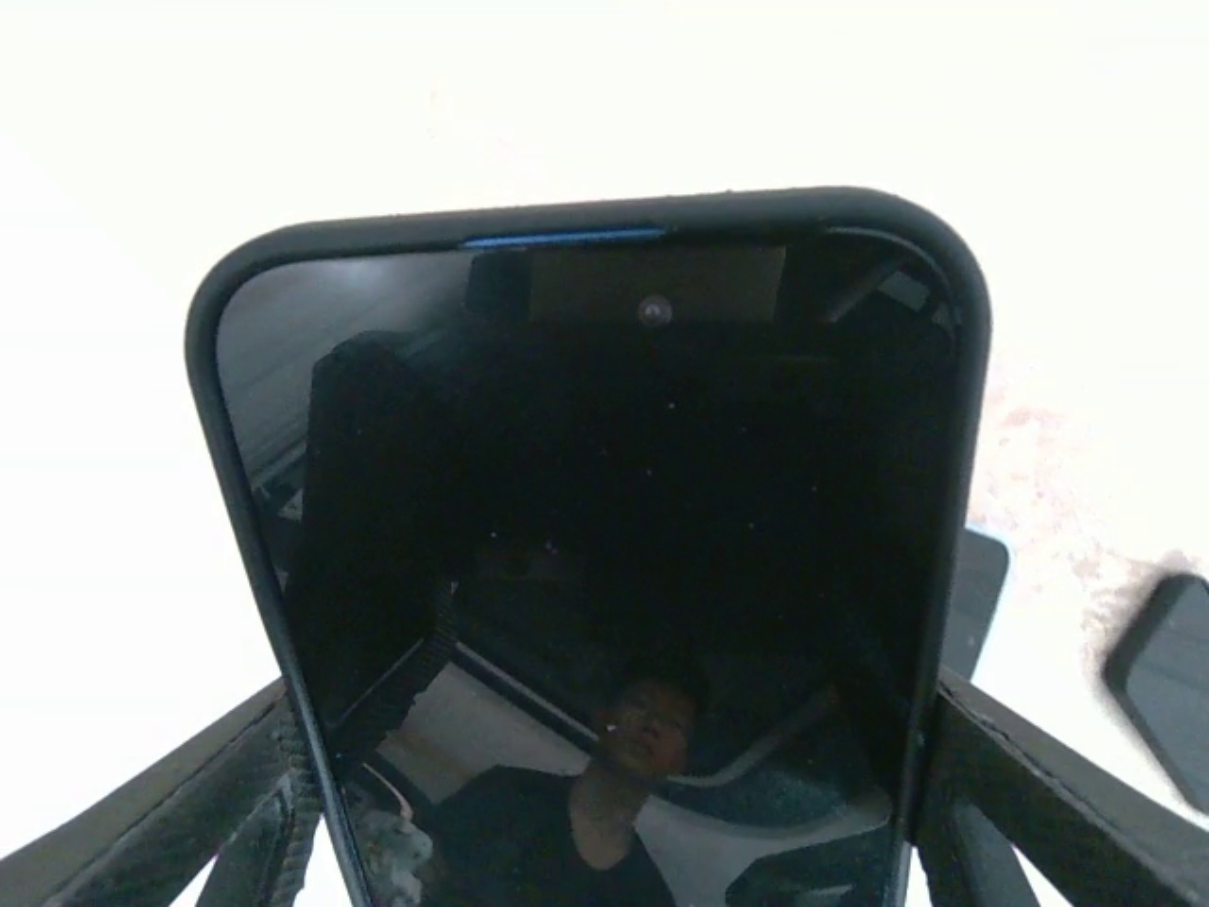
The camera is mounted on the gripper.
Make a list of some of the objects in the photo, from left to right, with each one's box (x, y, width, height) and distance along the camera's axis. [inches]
1. black plastic object: [187, 189, 803, 716]; 3.3 in
2. black plastic object: [943, 529, 68, 151]; 11.8 in
3. black plastic object: [1103, 574, 106, 239]; 14.3 in

